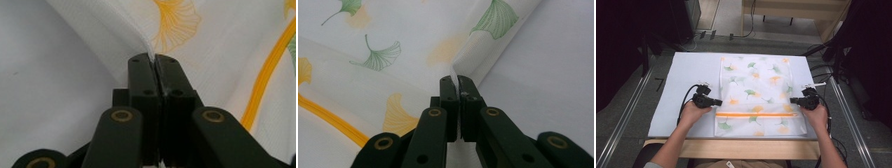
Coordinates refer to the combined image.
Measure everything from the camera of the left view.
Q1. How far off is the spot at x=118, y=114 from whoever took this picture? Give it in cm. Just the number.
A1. 7.4

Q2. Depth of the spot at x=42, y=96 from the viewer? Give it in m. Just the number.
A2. 0.120

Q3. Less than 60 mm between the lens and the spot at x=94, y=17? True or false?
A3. False.

